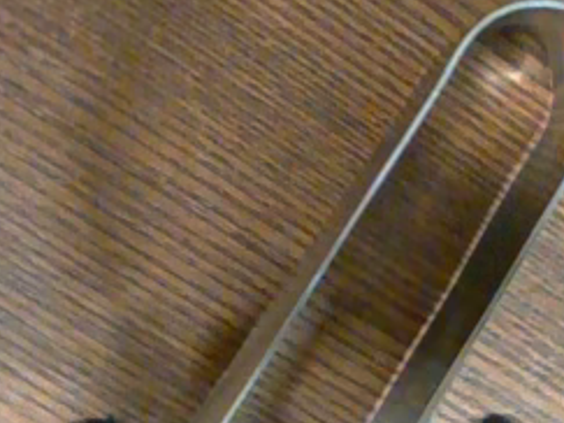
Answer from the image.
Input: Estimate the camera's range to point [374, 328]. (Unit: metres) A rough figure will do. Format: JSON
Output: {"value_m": 0.12}
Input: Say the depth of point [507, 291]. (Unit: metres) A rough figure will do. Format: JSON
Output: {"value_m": 0.12}
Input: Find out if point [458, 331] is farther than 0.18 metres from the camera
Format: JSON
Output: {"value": false}
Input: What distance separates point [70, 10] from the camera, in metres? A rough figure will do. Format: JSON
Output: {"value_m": 0.11}
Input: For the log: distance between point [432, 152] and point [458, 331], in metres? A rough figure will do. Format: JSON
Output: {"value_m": 0.03}
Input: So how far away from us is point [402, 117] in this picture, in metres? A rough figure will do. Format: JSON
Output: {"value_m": 0.11}
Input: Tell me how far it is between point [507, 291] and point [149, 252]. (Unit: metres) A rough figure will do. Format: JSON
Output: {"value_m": 0.06}
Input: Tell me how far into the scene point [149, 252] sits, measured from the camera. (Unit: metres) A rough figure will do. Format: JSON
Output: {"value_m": 0.11}
